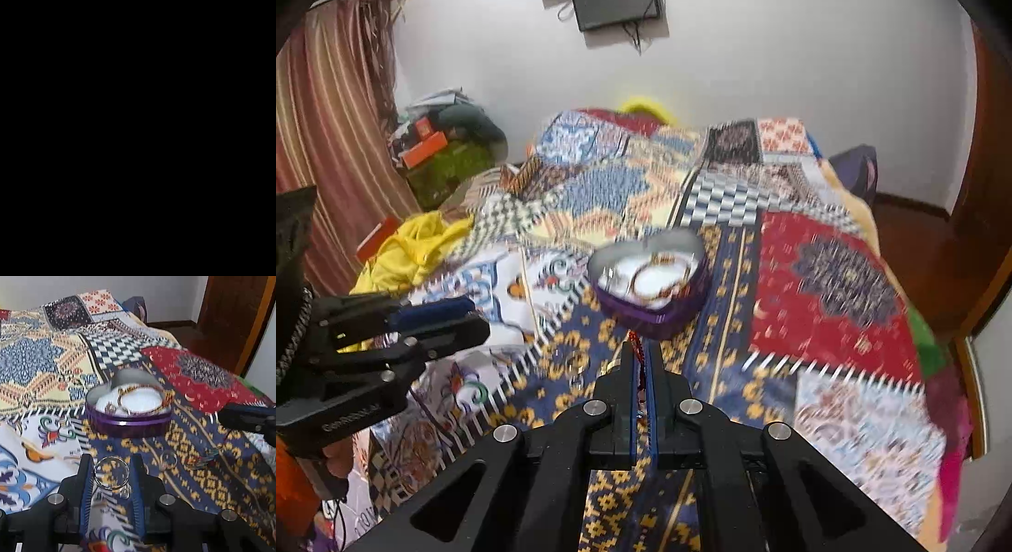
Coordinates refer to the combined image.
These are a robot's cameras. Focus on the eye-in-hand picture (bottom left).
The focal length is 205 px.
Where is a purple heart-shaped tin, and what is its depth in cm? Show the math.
Position in the image: (129, 423)
Endpoints: (85, 401), (170, 404)
Size in pixels = sqrt((170 - 85)**2 + (404 - 401)**2) = 85 px
Physical size ~ 9.6 cm
Depth = focal length * physical size / size in pixels = 205 * 9.6 / 85 = 23.2 cm
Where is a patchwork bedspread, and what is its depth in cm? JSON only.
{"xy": [6, 401], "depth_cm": 24.8}
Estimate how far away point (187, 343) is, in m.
1.78
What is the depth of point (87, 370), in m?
0.32
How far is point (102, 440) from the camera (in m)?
0.23
